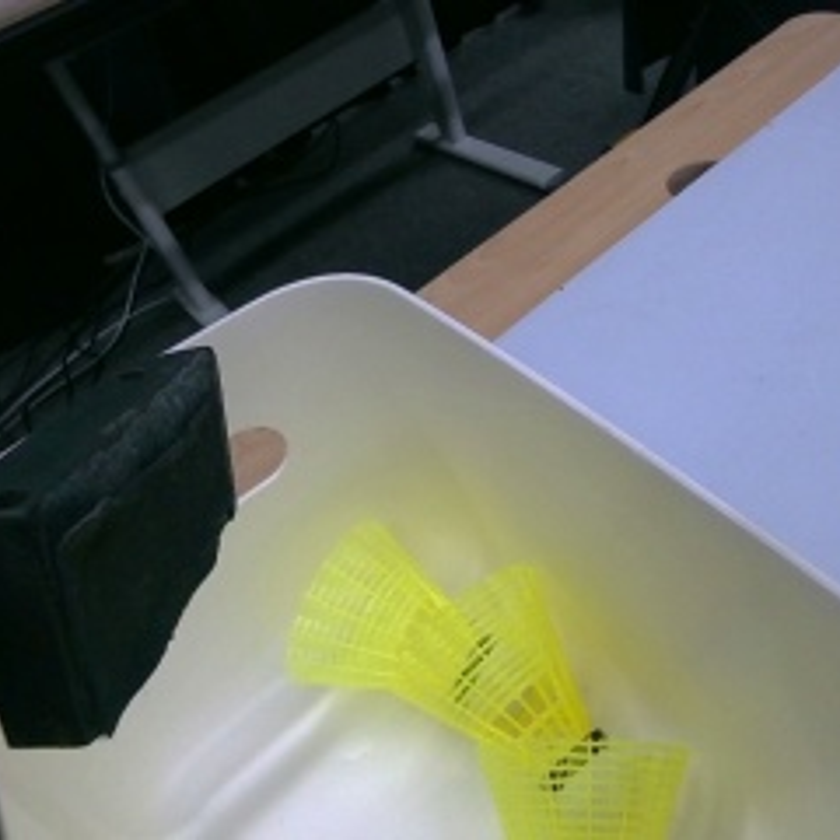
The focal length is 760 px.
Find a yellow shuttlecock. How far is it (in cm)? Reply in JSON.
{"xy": [589, 789], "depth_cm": 21.9}
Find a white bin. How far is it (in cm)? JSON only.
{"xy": [733, 659], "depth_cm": 17.8}
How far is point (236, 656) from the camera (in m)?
0.280
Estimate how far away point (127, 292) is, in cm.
180.7
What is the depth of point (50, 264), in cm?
146.0
